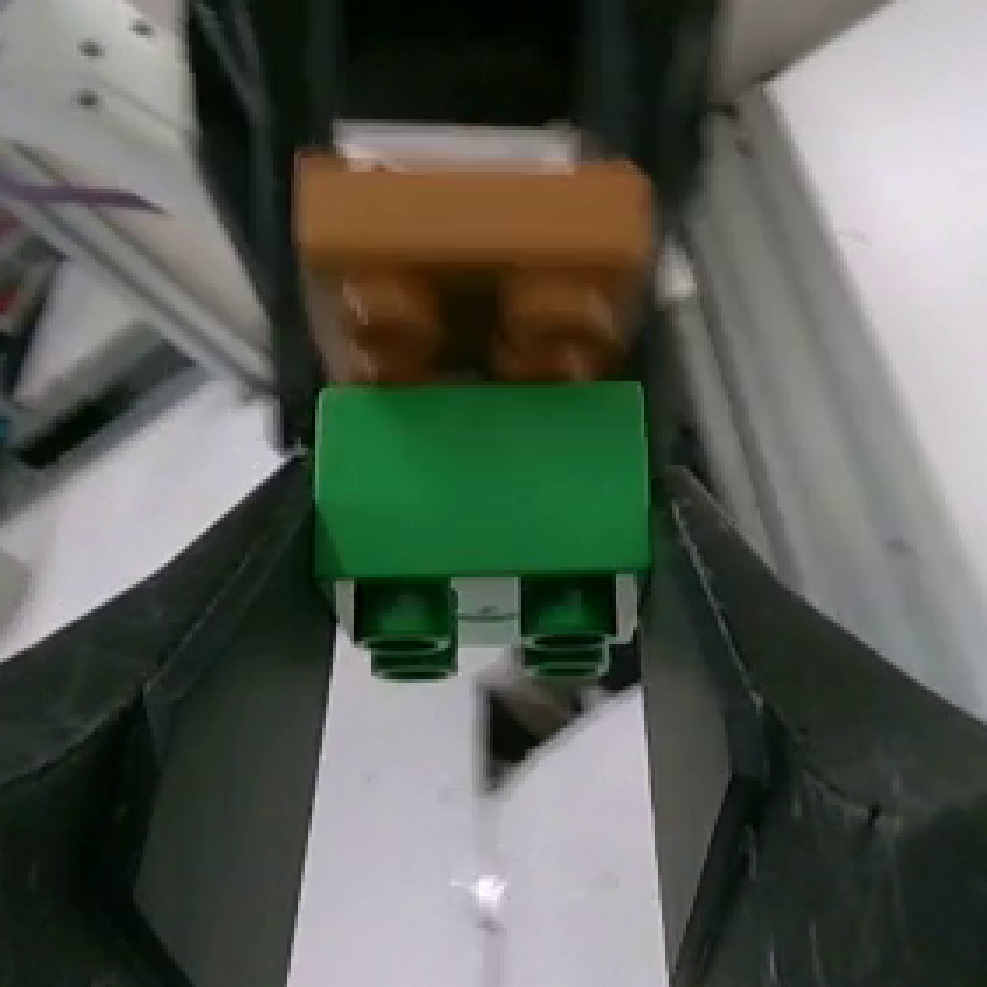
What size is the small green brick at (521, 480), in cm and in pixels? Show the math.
Physical size ≈ 3.1 cm
Endpoints: (317, 483), (649, 479)
Size in the image = √((649 - 317)² + (483 - 479)²) = 332 px
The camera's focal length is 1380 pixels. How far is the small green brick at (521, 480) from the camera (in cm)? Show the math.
Distance from the camera = focal length × physical size / size in the image = 1380 × 3.1 / 332 = 12.9 cm
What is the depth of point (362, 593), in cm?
13.1
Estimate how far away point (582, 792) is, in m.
0.530
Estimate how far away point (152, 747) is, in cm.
7.6
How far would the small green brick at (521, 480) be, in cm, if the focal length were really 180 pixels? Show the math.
Distance from the camera = focal length × physical size / size in the image = 180 × 3.1 / 332 = 1.7 cm
